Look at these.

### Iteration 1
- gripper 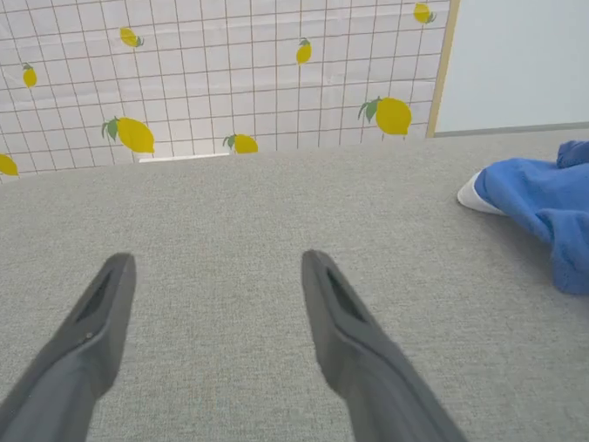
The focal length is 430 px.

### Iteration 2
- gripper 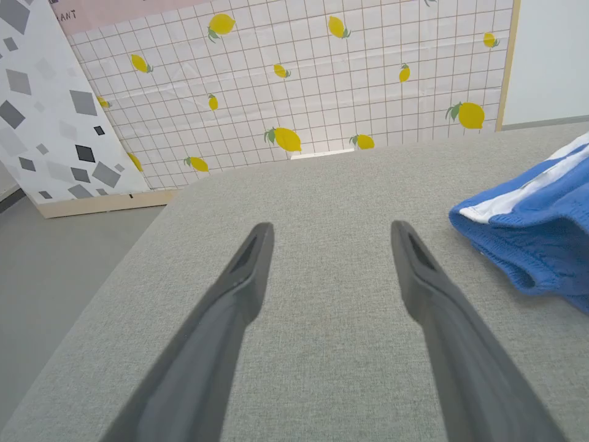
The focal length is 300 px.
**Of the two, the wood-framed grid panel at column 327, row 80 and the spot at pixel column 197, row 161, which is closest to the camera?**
wood-framed grid panel at column 327, row 80

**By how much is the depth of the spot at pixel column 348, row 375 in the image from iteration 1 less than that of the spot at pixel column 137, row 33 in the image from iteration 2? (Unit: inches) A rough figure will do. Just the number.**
30

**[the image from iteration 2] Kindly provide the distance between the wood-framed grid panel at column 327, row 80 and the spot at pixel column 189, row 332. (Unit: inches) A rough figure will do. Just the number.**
36

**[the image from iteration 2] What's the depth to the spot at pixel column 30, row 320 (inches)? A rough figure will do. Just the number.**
36

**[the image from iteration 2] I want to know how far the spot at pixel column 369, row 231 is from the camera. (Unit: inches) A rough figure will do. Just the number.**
12

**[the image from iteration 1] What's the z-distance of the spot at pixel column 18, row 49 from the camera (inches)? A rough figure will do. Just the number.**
31

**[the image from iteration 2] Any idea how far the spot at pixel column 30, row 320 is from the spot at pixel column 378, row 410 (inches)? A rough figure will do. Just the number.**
43

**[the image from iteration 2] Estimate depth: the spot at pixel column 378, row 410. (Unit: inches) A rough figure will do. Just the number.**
7

